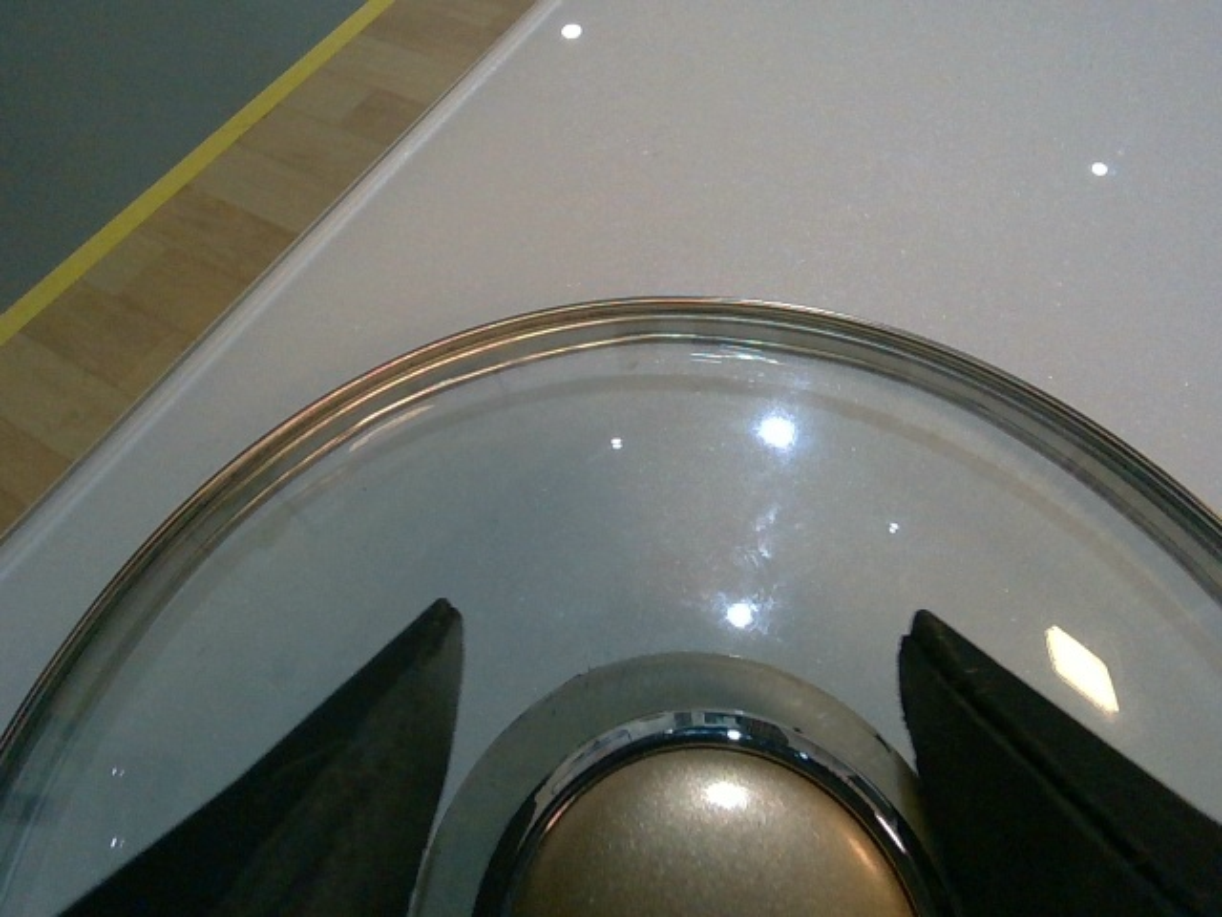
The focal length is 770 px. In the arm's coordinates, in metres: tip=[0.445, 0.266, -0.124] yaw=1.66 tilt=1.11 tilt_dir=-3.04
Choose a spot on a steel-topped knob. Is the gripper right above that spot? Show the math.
Steel-topped knob: at (707, 841)
Where the gripper would land: (662, 724)
Gap right in the image ≈ 0.001 m
Gap up in the image ≈ -0.029 m
Image right, in the arm's axes = (cos(yaw), sin(yaw)) = (cos(1.66), sin(1.66)) = (-0.089, 0.996)
Image up, in the arm's axes = (-sin(yaw), cos(yaw)) = (-0.996, -0.089)
Move = gap right × image right + gap up × image up = 0.001 × (-0.089, 0.996) + (-0.029) × (-0.996, -0.089) = (0.029, 0.004) m
Goal = tip + move = (0.445, 0.266) + (0.029, 0.004) = (0.474, 0.270) m
Length of the move = √(0.029² + 0.004²) = 0.029 m
Lined up (within 0.02 m)? 0.029 ≥ 0.02, so no
